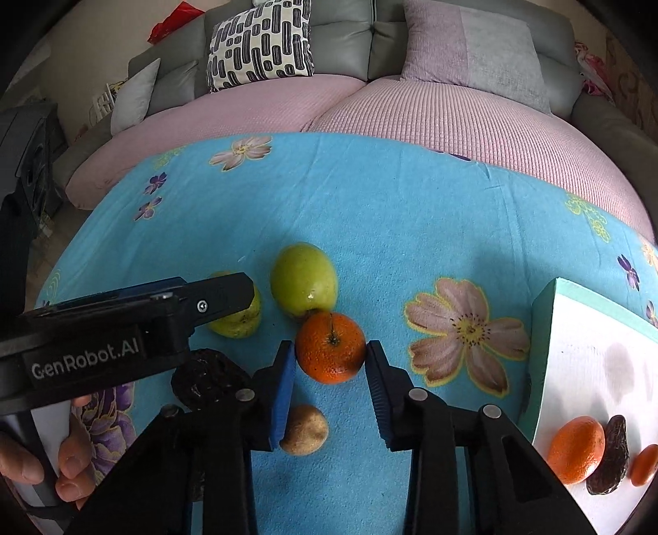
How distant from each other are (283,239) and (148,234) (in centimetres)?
16.2

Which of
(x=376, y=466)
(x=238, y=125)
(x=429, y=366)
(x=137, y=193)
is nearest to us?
(x=376, y=466)

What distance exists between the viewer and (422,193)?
0.635 ft

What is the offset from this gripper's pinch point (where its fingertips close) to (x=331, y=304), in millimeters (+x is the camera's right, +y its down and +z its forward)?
(1, -25, 6)

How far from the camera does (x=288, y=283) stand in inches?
5.19

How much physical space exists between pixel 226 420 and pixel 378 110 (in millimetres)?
420

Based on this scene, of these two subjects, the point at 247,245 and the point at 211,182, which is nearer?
the point at 247,245

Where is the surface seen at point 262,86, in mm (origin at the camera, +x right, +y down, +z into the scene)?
(-179, -538, 518)

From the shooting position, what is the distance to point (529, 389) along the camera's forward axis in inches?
3.66

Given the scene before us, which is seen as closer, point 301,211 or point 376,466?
point 376,466

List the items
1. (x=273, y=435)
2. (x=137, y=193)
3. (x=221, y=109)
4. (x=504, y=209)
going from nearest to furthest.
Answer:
(x=273, y=435) → (x=504, y=209) → (x=137, y=193) → (x=221, y=109)

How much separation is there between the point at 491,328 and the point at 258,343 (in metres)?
0.140

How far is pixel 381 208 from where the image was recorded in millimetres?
189

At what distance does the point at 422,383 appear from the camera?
0.118 metres

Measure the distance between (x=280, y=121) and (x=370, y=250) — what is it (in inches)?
13.83

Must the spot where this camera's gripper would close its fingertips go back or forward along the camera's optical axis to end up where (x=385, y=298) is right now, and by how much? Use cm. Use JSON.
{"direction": "forward", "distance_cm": 1.9}

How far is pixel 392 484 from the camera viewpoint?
0.090 meters

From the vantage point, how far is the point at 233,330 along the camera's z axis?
130 mm

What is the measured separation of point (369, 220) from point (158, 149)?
0.556 meters

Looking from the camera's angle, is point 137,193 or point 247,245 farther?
point 137,193

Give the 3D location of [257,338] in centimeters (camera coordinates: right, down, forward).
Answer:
(-4.1, 3.3, 14.3)

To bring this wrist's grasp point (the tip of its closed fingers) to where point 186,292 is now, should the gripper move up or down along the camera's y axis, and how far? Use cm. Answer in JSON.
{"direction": "up", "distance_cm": 3.3}

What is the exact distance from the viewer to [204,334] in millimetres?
148

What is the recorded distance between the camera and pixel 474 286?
144 millimetres

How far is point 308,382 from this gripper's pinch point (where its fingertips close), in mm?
20

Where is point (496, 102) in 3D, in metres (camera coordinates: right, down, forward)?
(0.351, -0.376, 0.332)

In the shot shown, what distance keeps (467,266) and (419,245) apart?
37mm
